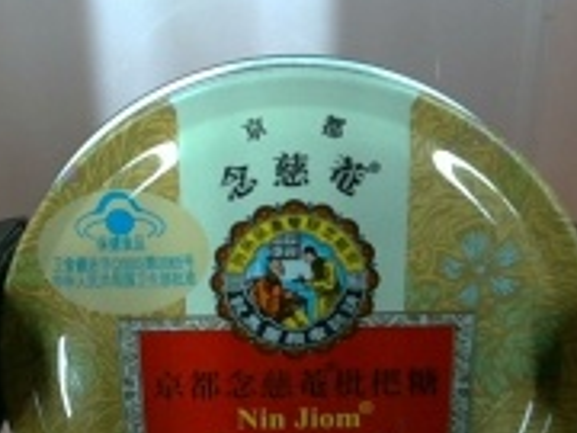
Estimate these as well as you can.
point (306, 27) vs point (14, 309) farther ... point (306, 27)
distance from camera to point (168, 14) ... 15.7 cm
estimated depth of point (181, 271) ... 7.1 cm
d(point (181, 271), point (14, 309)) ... 1.9 cm
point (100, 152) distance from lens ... 6.9 cm
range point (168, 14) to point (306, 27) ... 3.2 cm
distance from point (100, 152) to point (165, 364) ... 2.3 cm
